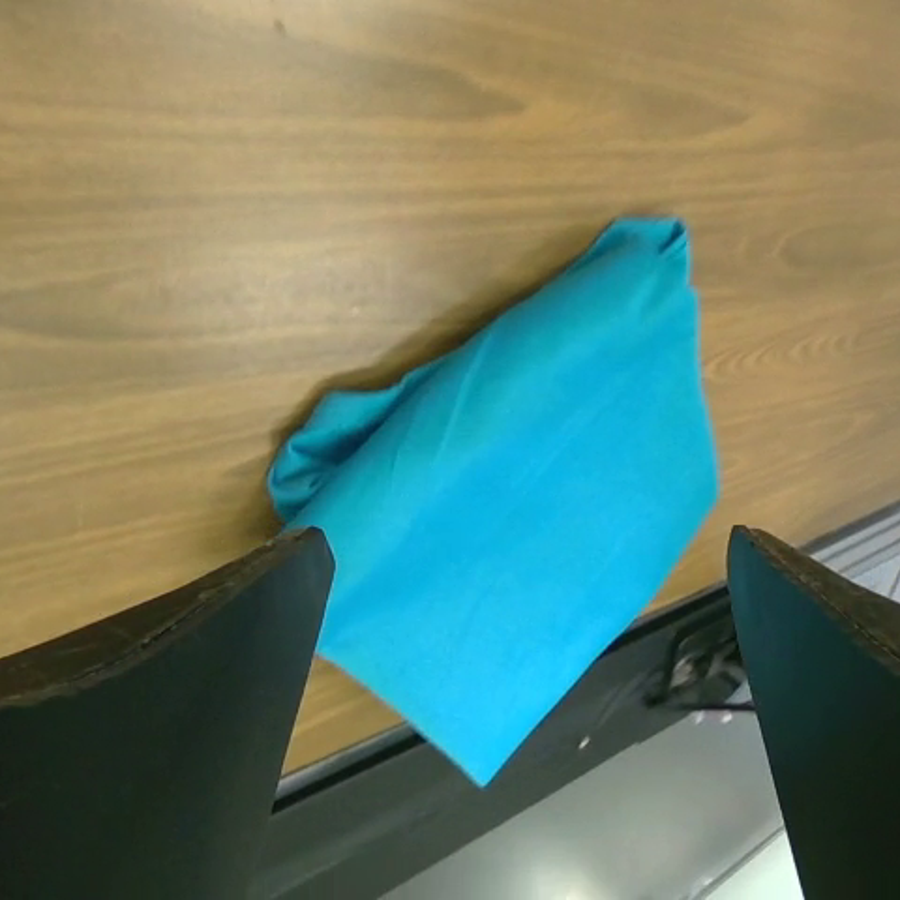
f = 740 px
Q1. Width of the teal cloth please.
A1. 22.3 centimetres or so.

